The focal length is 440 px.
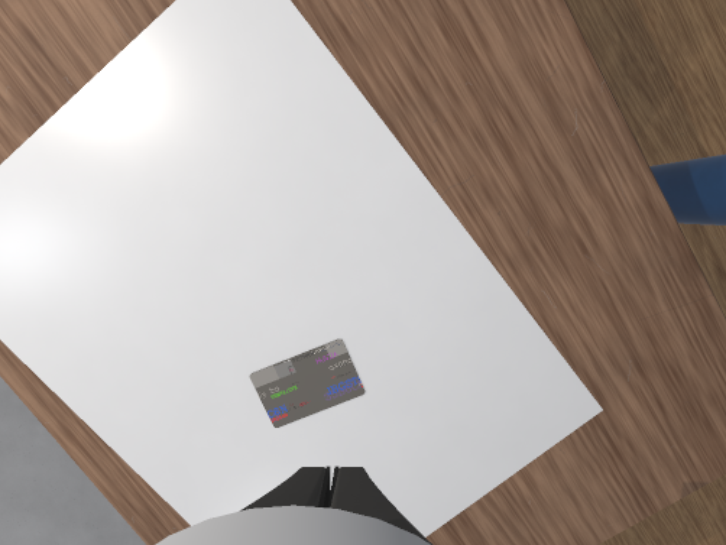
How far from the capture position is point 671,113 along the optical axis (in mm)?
980

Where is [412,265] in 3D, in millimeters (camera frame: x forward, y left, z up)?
(363, -42, 6)

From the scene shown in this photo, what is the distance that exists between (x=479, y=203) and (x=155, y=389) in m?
0.313

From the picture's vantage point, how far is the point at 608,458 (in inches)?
15.01

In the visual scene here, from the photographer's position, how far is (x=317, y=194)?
1.173ft

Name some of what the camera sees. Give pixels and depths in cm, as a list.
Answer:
- card (307, 383): 37.9 cm

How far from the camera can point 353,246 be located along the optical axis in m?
0.362

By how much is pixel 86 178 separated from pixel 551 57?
0.370m

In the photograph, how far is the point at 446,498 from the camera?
0.391 m

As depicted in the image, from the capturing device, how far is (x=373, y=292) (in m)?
0.367

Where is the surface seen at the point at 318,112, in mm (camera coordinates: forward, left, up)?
(349, 33, 123)

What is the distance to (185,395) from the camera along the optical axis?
0.385 metres

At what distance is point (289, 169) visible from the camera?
1.167ft

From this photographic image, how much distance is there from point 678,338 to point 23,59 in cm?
56.4

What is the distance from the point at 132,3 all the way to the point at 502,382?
1.347 feet
